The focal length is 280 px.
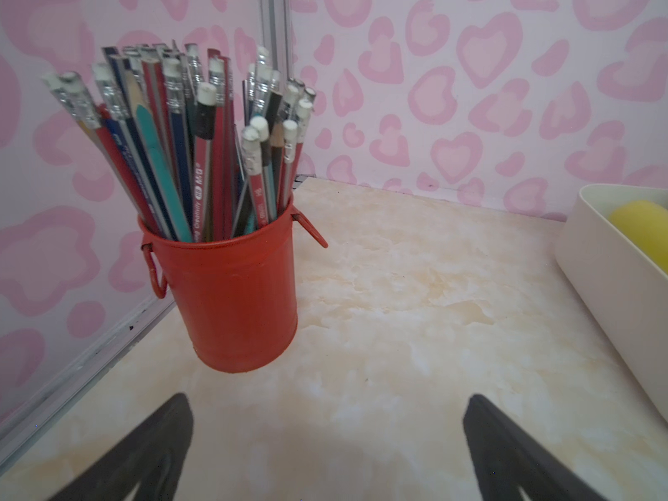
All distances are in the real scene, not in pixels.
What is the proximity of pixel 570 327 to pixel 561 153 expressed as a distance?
0.847 feet

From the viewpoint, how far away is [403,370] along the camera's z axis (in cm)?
22.0

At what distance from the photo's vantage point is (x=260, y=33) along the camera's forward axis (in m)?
0.410

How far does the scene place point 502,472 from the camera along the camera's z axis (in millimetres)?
77

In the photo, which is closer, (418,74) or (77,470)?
(77,470)

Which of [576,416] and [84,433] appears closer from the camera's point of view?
[84,433]

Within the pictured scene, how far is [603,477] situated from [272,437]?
0.202 meters

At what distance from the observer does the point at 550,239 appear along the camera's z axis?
1.213 ft

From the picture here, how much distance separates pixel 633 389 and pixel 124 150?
36.0 cm

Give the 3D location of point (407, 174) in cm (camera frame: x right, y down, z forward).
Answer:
(12.5, -12.2, 48.4)

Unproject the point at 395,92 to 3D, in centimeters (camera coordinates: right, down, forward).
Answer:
(9.3, -22.5, 42.7)

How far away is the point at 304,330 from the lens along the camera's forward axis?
0.246 meters

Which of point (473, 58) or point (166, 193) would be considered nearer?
point (166, 193)

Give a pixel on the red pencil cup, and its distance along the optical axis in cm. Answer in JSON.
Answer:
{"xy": [239, 294], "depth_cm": 17.4}

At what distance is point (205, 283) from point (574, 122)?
0.481 m

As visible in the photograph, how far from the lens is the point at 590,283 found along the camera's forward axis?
259mm

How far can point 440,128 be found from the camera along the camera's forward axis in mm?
432

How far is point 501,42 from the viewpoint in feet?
1.184
